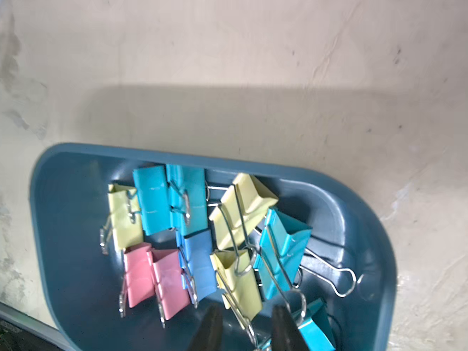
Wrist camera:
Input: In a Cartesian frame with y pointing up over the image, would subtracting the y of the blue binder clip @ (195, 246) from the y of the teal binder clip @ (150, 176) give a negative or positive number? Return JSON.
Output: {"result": "positive"}
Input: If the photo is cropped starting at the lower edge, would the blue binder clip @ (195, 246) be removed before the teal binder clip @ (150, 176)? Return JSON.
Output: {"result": "yes"}
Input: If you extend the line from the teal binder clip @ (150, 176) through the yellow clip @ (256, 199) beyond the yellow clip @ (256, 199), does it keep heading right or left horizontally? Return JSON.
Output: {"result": "right"}
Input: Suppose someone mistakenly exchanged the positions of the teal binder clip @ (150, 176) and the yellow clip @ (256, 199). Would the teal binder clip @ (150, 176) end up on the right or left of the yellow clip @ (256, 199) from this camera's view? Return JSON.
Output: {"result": "right"}
